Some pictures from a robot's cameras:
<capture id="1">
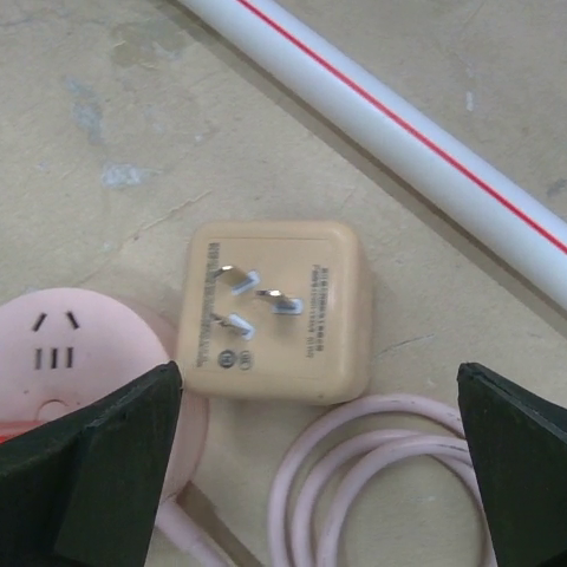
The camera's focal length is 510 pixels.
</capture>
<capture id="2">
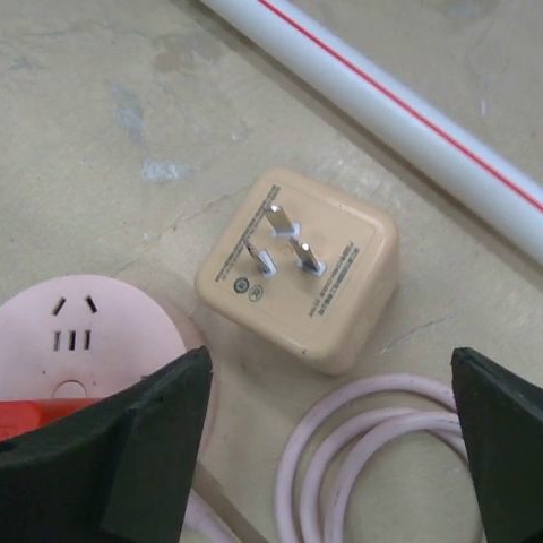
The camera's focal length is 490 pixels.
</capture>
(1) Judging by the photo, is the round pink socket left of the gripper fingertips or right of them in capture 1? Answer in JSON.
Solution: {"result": "left"}
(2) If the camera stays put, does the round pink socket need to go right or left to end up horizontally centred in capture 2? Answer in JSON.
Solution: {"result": "right"}
